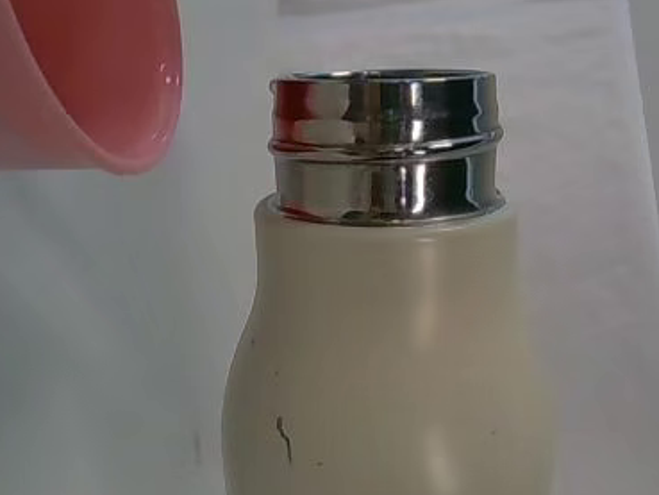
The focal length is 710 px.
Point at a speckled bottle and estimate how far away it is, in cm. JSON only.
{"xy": [390, 453], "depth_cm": 12.1}
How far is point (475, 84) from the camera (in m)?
0.114
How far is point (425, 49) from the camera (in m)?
0.640
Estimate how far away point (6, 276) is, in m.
0.219
